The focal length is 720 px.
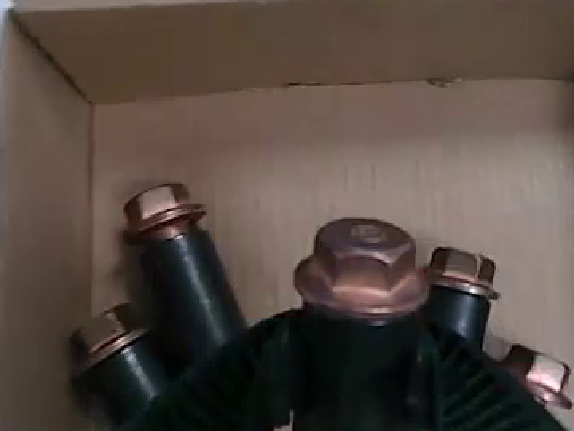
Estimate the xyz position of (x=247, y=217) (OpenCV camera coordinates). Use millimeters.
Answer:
(-10, 1, 193)

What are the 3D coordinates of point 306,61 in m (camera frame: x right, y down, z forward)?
(0.005, -0.039, 0.182)

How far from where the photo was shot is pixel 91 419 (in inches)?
7.33

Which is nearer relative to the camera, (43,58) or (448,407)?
(448,407)

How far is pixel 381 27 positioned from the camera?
16.5cm

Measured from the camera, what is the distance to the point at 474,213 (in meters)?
0.189

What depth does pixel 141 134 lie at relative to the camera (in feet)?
0.650

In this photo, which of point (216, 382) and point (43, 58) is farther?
point (43, 58)

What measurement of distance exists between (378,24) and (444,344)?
0.256 feet

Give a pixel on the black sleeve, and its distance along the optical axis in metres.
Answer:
(349, 367), 0.119 metres

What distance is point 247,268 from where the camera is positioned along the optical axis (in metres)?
0.190

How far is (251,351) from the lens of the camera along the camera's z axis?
120mm

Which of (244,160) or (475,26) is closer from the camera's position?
(475,26)

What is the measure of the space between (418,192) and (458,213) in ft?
0.040

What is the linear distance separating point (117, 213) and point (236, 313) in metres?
0.044

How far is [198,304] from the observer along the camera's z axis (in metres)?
0.171

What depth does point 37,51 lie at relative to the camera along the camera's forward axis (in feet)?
0.556

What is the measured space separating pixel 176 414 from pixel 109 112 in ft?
0.376
